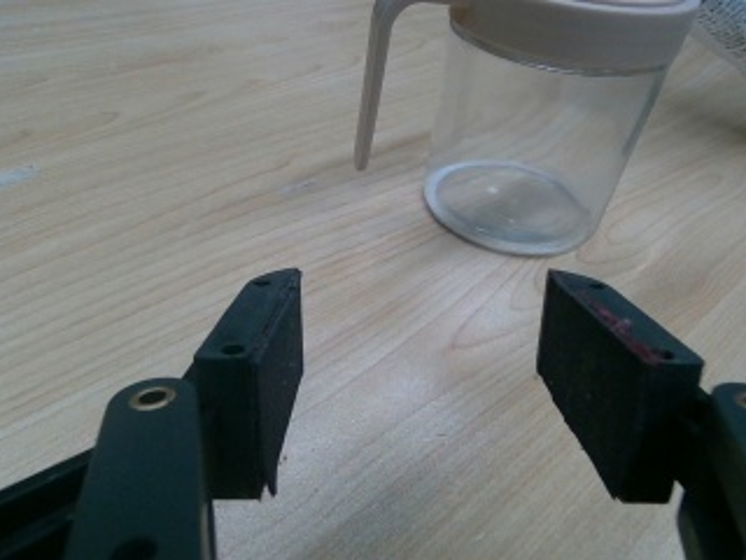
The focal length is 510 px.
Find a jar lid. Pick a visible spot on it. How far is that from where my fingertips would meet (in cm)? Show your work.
Where the fingertips would meet: at (416, 314), depth ≈ 11.4 cm
Jar lid: at (590, 36), depth ≈ 14.5 cm
Ahead = object depth - fingertip depth = 14.5 - 11.4 = 3.1 cm
Right of the fingertips ≈ 5.3 cm
Down from the fingertips ≈ -7.8 cm
Straight-line distance = √(ahead² + right² + down²) = √(3.1² + 5.3² + (-7.8)²) = 9.9 cm
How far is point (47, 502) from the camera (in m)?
0.061
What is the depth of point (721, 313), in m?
0.190
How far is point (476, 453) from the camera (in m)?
0.141
